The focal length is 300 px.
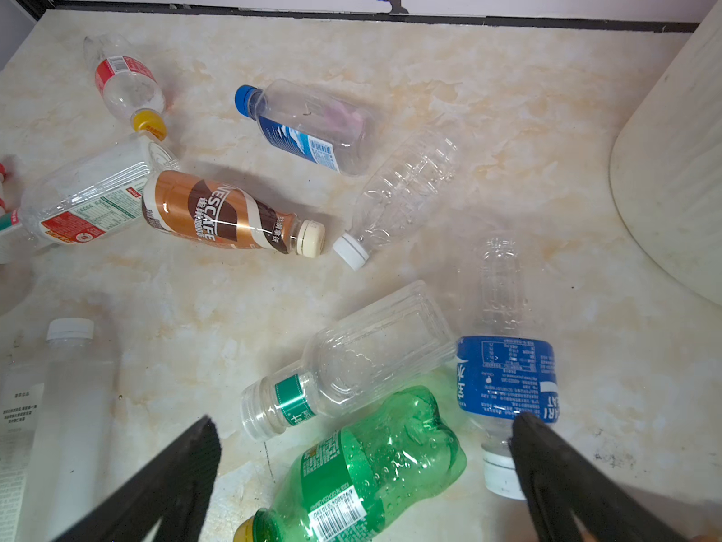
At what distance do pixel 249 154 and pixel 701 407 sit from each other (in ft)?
1.512

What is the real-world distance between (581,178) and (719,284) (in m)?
0.126

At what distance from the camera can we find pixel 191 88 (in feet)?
1.306

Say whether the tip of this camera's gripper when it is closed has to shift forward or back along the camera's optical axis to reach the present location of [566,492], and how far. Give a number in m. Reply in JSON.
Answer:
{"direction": "back", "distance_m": 0.023}

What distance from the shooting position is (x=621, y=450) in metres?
0.224

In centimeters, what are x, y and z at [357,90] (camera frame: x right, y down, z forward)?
(-0.4, -20.2, 35.7)

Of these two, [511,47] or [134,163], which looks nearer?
[134,163]

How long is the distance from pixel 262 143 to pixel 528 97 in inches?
11.88

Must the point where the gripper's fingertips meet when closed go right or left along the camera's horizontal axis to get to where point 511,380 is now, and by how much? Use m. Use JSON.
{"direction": "right", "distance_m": 0.093}

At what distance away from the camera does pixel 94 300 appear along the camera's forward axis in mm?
326

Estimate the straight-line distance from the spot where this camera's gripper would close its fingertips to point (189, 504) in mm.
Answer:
50

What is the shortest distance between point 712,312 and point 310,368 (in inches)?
12.73

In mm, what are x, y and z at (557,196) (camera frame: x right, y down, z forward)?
(189, -67, 285)

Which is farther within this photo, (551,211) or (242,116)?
(242,116)

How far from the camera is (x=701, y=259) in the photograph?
0.723ft

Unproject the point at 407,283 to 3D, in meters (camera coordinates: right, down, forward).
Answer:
(0.044, 0.010, 0.282)

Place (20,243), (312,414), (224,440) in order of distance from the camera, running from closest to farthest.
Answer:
(312,414)
(224,440)
(20,243)

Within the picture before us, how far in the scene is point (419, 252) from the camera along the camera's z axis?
28.9cm

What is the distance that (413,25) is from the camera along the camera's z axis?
376 mm

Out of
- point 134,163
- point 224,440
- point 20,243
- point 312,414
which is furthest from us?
point 20,243

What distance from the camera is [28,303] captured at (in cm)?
33.7

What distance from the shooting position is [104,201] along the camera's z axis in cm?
29.9

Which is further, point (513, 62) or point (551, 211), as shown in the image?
point (513, 62)

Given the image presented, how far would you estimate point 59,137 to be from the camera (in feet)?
1.335

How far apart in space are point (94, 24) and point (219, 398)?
0.592m

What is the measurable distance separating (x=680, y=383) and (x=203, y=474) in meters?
0.323

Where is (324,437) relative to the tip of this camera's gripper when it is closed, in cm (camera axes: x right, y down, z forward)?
(-3.2, 8.1, 15.9)
